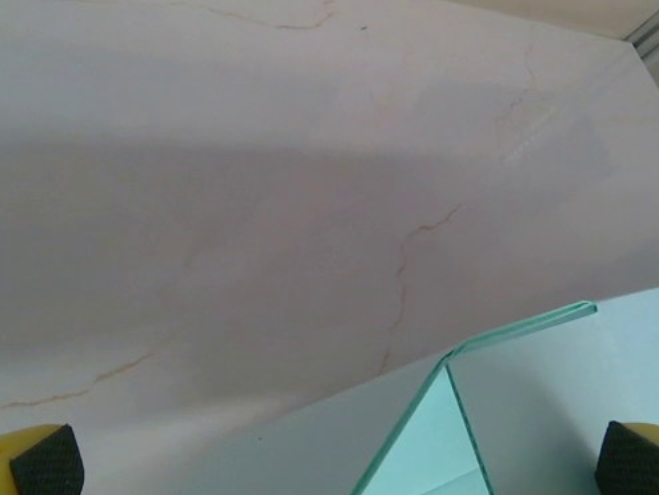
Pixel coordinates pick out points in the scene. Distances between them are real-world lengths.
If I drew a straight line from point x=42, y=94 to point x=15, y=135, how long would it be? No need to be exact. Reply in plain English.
As the crow flies, point x=42, y=94 to point x=15, y=135 is 3 centimeters.

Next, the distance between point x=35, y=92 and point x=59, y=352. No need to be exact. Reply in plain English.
Measured point to point, point x=35, y=92 and point x=59, y=352 are 13 centimeters apart.

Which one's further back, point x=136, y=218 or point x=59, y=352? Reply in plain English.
Measured from the camera, the farther of point x=136, y=218 and point x=59, y=352 is point x=136, y=218.

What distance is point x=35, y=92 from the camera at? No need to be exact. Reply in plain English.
The distance between the lens and point x=35, y=92 is 26 centimeters.

